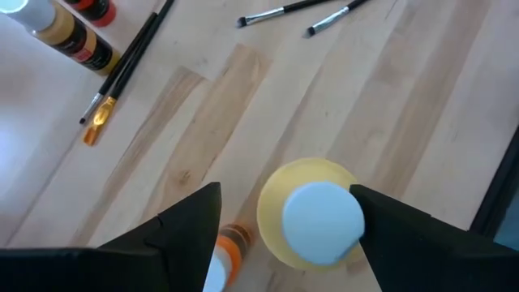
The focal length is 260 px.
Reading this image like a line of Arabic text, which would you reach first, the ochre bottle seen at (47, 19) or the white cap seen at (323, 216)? The white cap.
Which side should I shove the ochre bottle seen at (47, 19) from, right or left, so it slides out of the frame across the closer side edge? Right.
